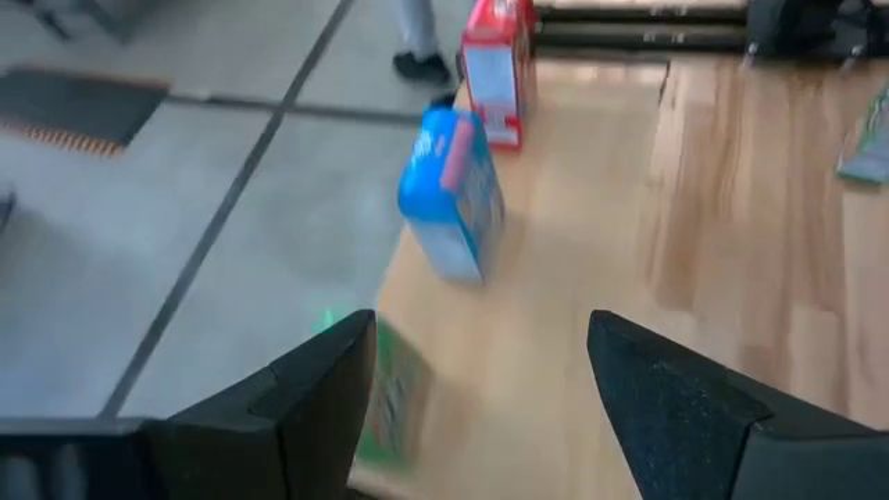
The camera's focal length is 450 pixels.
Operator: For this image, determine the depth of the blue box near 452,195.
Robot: 26.6 cm
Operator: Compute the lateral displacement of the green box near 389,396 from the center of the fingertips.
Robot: left 4.4 cm
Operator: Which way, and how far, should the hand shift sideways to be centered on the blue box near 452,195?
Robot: left 0.8 cm
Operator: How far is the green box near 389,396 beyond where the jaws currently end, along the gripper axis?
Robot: 12.1 cm
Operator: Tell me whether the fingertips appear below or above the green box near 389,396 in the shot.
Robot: above
